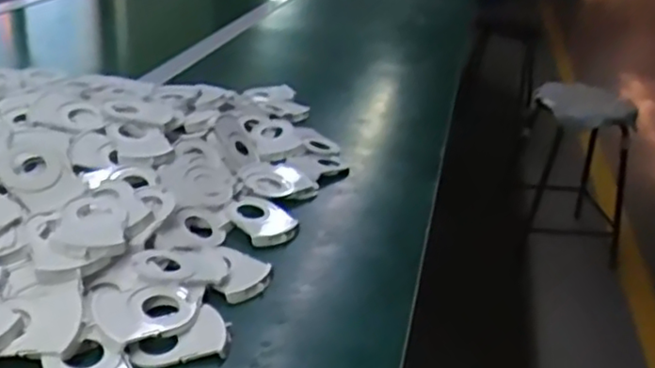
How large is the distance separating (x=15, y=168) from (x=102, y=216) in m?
0.094

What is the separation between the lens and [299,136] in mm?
842

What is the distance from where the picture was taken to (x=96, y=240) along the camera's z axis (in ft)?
1.813

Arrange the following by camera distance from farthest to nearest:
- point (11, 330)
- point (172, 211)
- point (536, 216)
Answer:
point (536, 216) → point (172, 211) → point (11, 330)

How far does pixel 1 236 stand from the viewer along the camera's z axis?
543 millimetres

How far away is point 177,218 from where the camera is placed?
0.620 m

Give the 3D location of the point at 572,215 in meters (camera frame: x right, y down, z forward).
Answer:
(0.872, 0.110, 2.315)

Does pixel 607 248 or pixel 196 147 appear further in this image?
pixel 607 248

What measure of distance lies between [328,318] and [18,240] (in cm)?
26.4

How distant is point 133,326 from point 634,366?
1.504 m

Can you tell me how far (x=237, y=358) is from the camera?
50.8 cm

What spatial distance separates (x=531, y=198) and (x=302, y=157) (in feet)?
5.235

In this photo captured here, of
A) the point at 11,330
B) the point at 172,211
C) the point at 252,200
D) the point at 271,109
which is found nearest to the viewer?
the point at 11,330

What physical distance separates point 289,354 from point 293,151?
0.341 meters

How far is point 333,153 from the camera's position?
32.63 inches

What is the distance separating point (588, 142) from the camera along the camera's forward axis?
2313 millimetres

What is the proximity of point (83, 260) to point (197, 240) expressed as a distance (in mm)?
110

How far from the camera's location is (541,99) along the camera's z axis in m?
1.997

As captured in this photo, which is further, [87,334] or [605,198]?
[605,198]

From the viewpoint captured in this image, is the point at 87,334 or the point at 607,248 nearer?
the point at 87,334

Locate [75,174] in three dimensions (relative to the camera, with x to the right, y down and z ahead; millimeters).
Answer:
(-239, -9, 632)

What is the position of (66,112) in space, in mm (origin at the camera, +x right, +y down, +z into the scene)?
(-274, -75, 699)

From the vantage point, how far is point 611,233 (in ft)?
7.351
